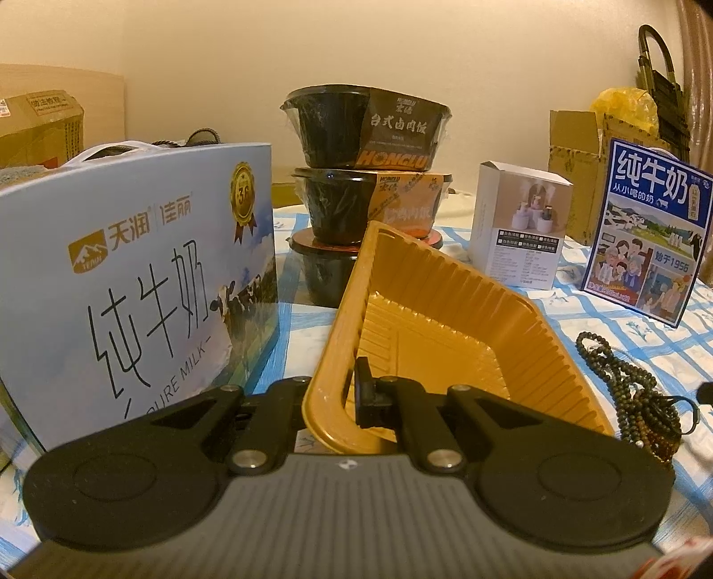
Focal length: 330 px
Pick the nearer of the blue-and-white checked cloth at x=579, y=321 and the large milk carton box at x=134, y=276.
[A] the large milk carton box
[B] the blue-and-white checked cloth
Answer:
[A] the large milk carton box
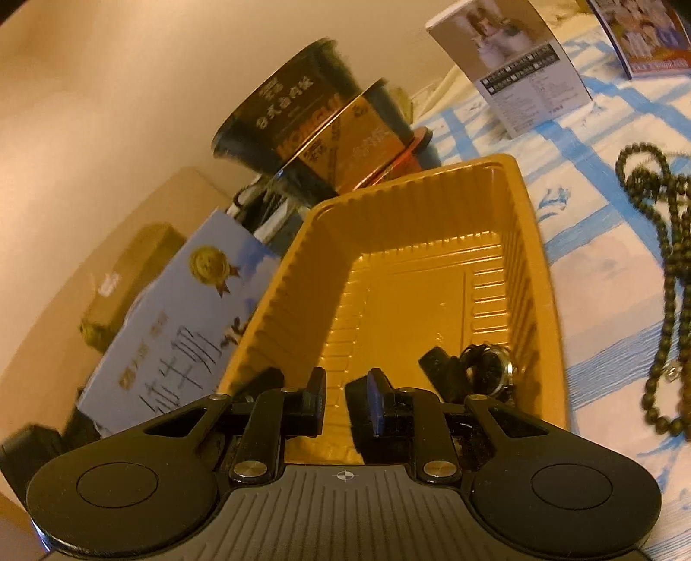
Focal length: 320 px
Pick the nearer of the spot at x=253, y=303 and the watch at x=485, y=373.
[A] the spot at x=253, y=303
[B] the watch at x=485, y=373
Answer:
[B] the watch at x=485, y=373
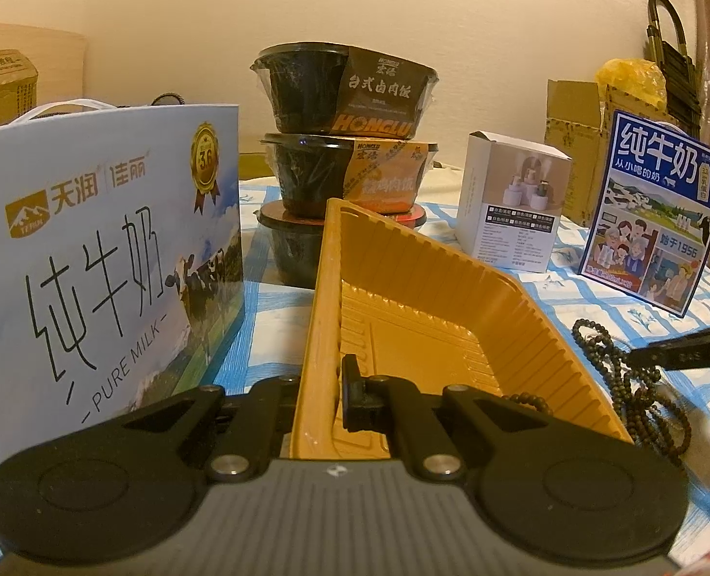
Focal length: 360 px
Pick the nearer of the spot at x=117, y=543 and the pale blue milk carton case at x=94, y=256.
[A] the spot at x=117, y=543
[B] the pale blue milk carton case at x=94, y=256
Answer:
[A] the spot at x=117, y=543
